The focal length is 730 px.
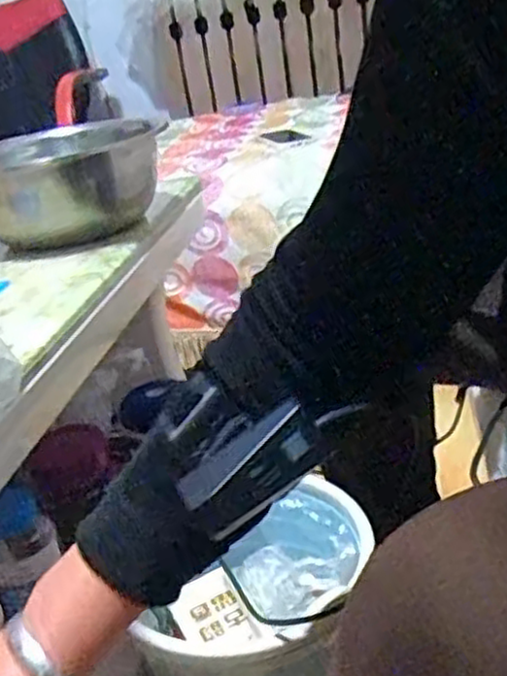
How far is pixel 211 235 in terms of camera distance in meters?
1.350

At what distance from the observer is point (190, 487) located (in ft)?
1.068

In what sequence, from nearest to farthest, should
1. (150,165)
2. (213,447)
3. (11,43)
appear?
(213,447)
(150,165)
(11,43)

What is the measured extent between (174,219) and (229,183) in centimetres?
49.2

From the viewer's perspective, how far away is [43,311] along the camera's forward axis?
0.593m

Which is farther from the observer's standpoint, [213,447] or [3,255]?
[3,255]

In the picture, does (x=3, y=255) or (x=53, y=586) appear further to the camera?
(x=3, y=255)

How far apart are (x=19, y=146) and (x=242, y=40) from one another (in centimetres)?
124.9

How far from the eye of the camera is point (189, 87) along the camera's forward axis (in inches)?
83.29

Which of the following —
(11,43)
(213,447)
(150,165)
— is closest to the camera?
(213,447)

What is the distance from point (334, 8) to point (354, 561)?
1.740 meters

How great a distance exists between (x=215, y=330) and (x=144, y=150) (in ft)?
2.244

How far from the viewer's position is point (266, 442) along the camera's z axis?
0.324 metres

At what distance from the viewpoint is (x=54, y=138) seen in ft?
2.907

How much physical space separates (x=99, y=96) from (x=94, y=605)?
2.013m

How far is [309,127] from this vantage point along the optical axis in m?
1.573

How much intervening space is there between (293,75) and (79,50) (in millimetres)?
640

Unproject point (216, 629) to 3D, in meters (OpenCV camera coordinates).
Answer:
(-0.034, 0.263, 0.624)

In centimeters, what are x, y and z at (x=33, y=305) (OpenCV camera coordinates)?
(-18.4, -2.5, 61.1)

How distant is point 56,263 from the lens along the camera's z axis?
2.341 ft

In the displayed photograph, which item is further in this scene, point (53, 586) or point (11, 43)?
point (11, 43)

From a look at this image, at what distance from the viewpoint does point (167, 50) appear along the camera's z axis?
2.228m

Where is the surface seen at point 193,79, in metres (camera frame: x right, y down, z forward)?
(-0.169, -0.697, 2.119)
